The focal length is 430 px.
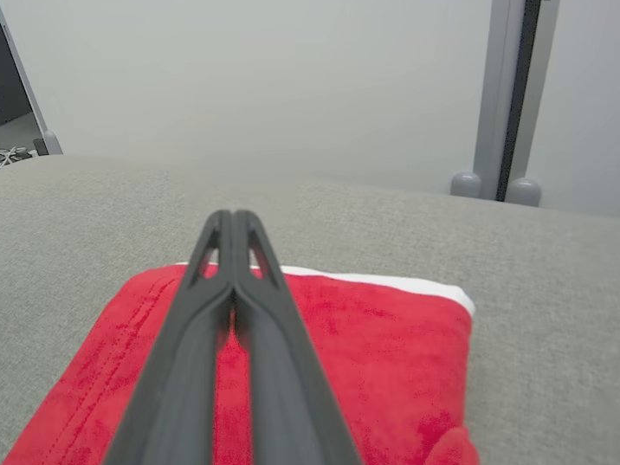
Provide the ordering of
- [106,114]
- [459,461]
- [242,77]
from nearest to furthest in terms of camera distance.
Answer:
[459,461], [242,77], [106,114]

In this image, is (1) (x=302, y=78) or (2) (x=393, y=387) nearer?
(2) (x=393, y=387)

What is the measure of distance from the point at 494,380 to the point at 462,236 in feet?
0.416

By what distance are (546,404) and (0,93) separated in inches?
89.95

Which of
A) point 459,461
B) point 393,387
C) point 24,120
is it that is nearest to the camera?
point 459,461

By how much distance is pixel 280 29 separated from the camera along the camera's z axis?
0.625 meters

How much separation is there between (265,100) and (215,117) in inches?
4.71

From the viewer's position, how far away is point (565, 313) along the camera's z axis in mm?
257

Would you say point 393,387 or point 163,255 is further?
point 163,255

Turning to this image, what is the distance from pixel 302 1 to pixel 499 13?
25.3cm

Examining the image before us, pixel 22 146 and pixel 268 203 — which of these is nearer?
pixel 268 203

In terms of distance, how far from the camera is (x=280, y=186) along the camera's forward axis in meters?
0.414

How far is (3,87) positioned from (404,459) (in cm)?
229.3

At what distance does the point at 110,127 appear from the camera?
0.908m

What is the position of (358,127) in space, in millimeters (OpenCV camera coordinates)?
(73, -165, 673)

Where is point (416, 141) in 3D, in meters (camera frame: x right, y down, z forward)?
(0.153, -0.136, 0.652)

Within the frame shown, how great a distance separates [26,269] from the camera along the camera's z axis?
0.305m

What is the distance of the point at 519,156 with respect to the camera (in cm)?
61.7

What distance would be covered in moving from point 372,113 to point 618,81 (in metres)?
0.286

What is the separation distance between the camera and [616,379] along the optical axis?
0.721 feet

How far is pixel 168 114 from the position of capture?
0.812m

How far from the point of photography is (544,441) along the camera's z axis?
7.71 inches

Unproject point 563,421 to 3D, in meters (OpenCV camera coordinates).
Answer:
(0.106, 0.080, 0.203)
